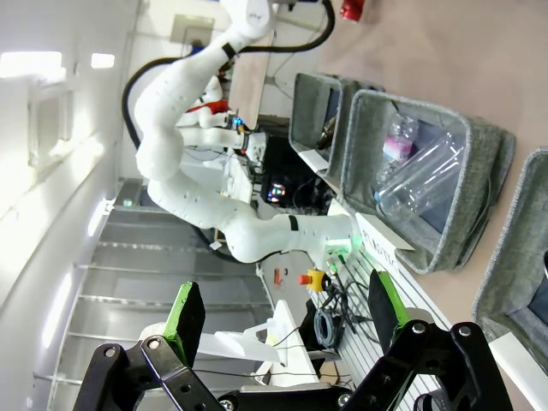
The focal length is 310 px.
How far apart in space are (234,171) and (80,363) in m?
2.497

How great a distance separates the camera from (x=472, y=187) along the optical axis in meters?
0.319

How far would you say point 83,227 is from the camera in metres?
3.573

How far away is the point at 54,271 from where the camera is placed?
274.0 centimetres

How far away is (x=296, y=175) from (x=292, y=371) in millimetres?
1508

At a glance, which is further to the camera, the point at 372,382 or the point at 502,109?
the point at 502,109

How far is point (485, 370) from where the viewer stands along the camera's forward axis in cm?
7.1

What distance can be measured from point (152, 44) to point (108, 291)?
12.569 ft

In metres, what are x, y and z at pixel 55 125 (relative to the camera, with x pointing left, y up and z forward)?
(2.342, 0.907, 2.586)

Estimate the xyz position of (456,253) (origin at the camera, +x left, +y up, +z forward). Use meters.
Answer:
(-0.246, -0.058, 0.378)

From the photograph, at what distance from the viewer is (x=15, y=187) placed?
6.437 ft

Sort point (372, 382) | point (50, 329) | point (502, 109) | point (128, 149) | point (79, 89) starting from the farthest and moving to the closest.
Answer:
point (128, 149)
point (79, 89)
point (50, 329)
point (502, 109)
point (372, 382)

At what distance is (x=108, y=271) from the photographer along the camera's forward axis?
3.624 metres

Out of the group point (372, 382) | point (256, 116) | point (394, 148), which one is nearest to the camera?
point (372, 382)

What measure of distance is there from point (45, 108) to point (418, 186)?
3271mm

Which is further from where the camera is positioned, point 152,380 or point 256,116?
point 256,116

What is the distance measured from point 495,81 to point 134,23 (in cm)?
545.2

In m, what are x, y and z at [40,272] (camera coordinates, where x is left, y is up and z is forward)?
(2.376, -0.610, 2.426)

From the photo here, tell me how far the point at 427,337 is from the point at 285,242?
2.559 feet

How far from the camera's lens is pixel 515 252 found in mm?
274

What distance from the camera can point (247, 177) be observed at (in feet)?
7.108

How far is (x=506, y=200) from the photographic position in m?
0.325
